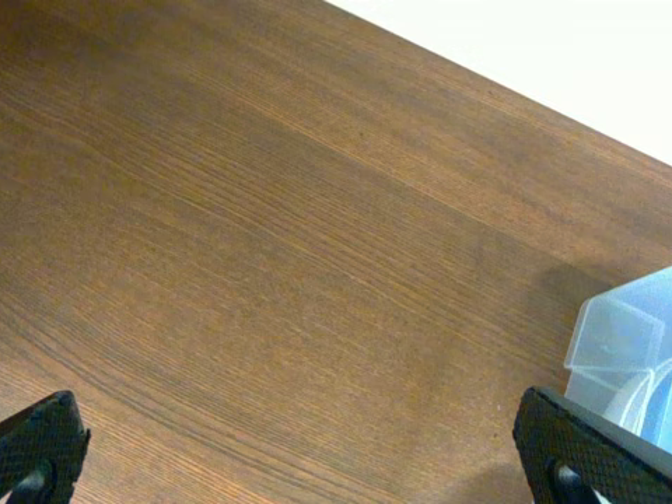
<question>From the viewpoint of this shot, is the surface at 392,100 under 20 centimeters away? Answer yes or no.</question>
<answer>No</answer>
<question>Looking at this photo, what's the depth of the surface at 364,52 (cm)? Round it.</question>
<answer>45 centimeters</answer>
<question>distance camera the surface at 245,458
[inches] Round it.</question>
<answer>13 inches</answer>
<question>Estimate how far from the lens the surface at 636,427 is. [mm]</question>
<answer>279 millimeters</answer>
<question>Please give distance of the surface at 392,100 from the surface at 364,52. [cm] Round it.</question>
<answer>6 centimeters</answer>
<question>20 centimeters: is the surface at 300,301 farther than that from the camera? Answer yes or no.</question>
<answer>Yes</answer>
